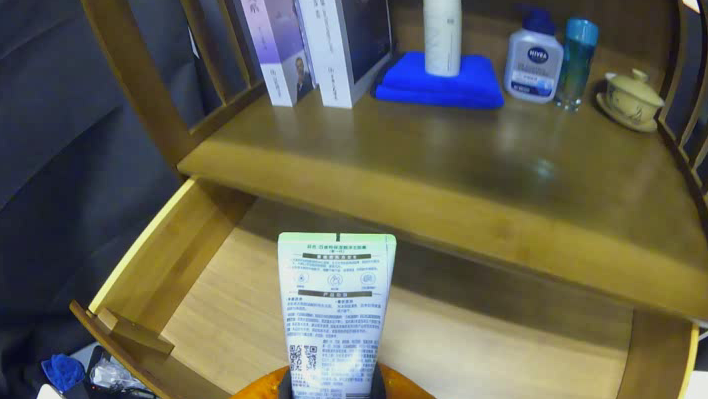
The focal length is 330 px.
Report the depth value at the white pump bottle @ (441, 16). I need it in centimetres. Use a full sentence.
Relative to the camera, the white pump bottle @ (441, 16) sits at a depth of 30.4cm.

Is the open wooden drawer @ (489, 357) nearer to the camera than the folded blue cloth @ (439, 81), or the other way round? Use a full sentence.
Between the folded blue cloth @ (439, 81) and the open wooden drawer @ (489, 357), the one closer to the camera is the open wooden drawer.

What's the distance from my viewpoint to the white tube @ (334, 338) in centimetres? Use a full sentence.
The camera is separated from the white tube @ (334, 338) by 10.7cm.

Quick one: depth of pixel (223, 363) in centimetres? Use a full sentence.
Looking through the camera, pixel (223, 363) is about 26.9cm away.

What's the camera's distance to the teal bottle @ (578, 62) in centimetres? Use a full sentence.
The distance between the lens and the teal bottle @ (578, 62) is 26.8cm.

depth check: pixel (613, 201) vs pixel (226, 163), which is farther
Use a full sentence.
Of pixel (613, 201) and pixel (226, 163), the one sitting further away is pixel (226, 163).

